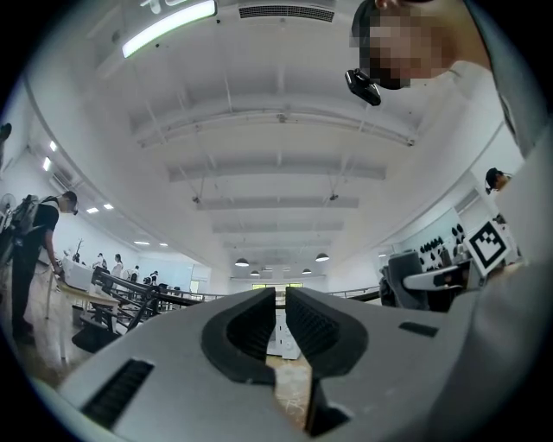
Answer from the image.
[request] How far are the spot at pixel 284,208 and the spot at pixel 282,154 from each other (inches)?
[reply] Around 73.7 in, point to point.
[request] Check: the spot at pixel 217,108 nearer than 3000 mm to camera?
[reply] Yes.
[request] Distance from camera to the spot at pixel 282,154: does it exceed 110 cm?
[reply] Yes.
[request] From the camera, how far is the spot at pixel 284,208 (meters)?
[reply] That's 4.134 m.
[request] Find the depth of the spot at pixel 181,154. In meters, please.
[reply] Looks like 2.312 m.
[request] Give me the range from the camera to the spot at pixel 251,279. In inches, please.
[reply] I'd estimate 274.5 in.
